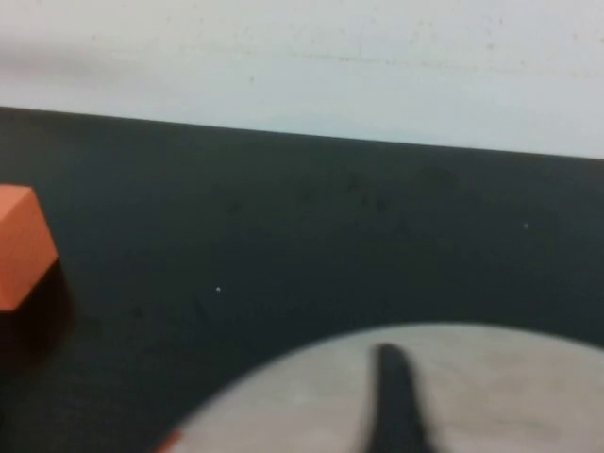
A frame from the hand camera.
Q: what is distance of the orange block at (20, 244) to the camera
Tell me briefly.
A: Somewhere near 23.1 cm.
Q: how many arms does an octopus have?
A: An octopus has eight arms.
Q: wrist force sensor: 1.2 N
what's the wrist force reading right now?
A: 1.2 N
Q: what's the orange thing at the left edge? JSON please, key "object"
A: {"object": "block"}
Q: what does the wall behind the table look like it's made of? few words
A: looks like painted plaster or board
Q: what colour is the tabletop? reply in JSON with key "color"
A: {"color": "black"}
